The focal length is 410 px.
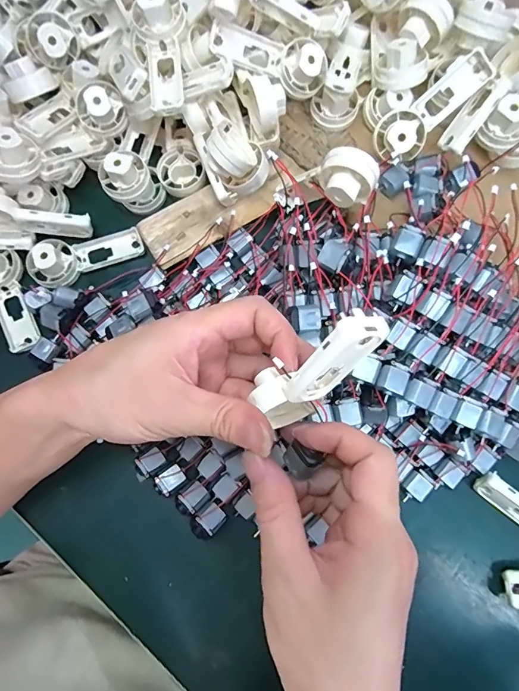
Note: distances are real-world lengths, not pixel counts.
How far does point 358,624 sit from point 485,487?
0.188m

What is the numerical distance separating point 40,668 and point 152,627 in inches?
2.84

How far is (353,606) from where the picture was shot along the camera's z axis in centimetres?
16.9

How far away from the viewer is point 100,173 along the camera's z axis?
33.5 centimetres

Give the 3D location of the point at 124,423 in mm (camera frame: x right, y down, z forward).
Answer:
(-66, 38, 202)

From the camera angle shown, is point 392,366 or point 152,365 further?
point 392,366

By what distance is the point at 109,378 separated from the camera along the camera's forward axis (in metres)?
0.204

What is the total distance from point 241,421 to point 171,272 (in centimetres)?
18.2

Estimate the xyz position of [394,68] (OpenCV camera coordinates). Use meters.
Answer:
(0.103, -0.212, 0.316)

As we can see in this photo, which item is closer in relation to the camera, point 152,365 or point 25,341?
point 152,365

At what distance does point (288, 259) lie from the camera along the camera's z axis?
0.947 ft

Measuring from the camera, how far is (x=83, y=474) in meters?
0.328

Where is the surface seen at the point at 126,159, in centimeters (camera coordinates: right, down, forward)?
(-10.5, -14.7, 32.6)

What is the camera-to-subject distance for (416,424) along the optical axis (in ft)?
1.029

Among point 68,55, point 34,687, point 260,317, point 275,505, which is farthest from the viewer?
point 68,55

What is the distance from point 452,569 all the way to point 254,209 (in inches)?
16.68

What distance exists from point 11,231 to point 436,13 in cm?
36.8

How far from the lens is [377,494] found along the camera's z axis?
0.609 ft

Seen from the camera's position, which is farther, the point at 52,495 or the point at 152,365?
the point at 52,495

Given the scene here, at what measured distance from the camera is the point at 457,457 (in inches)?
11.59

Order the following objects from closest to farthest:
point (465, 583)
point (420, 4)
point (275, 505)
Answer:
point (275, 505), point (420, 4), point (465, 583)

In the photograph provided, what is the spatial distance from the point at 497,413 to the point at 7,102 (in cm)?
44.1

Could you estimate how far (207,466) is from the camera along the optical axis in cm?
30.8
